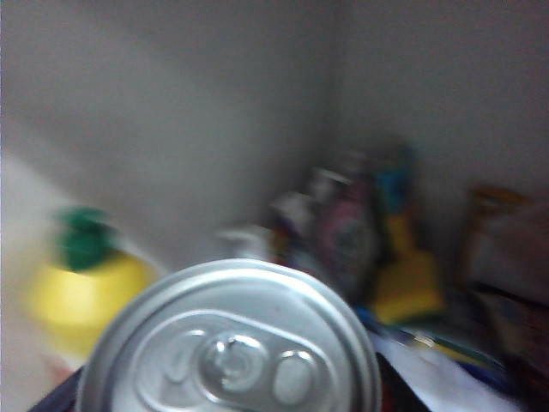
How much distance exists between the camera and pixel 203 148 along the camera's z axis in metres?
0.320

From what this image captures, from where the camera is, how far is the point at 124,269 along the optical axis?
0.205 metres

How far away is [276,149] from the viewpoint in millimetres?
437

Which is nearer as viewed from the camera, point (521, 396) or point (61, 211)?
point (61, 211)

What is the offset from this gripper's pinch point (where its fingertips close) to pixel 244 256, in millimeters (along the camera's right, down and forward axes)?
(-23, 9, 252)

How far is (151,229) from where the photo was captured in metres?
0.288

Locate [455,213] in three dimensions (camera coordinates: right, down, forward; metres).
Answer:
(0.239, 0.012, 0.533)

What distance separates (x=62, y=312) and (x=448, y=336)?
325 mm

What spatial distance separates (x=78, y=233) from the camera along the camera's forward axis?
18.9 centimetres

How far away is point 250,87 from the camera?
1.180 ft

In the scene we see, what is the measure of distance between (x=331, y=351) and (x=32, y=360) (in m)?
0.216

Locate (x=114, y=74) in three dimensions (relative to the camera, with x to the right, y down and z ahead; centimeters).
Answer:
(-9.7, -7.7, 23.1)

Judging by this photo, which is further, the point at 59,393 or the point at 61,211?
the point at 61,211

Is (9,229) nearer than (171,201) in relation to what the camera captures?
Yes

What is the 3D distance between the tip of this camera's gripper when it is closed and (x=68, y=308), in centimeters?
13.7

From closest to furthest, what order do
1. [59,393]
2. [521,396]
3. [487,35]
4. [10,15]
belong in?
1. [59,393]
2. [10,15]
3. [521,396]
4. [487,35]

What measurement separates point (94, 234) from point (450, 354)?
32.2 centimetres

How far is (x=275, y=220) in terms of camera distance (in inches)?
15.35

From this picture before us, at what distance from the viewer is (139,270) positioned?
8.38 inches

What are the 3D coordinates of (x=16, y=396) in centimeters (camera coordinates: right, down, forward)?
(-15.1, 11.0, 22.2)

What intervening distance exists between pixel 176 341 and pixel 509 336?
15.24 inches

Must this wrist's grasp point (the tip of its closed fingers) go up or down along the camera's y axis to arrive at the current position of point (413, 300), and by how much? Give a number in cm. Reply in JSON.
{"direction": "down", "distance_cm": 5.8}

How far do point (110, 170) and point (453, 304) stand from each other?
0.371 m

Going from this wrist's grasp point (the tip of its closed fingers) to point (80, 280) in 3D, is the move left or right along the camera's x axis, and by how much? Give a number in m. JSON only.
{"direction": "left", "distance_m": 0.090}

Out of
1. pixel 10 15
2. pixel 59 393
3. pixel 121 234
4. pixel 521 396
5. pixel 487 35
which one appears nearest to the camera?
pixel 59 393

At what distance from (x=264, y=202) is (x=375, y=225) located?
5.72 inches

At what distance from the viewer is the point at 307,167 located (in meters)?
0.527
